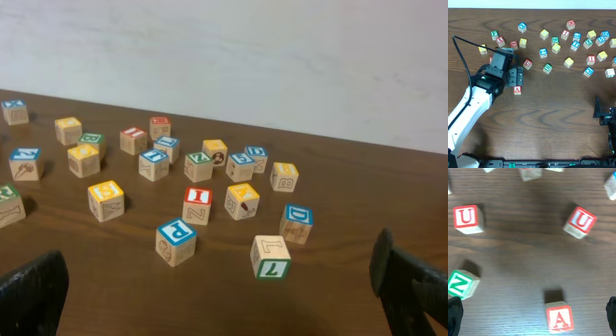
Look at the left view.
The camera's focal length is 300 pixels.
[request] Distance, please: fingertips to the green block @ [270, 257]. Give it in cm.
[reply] 20.3 centimeters
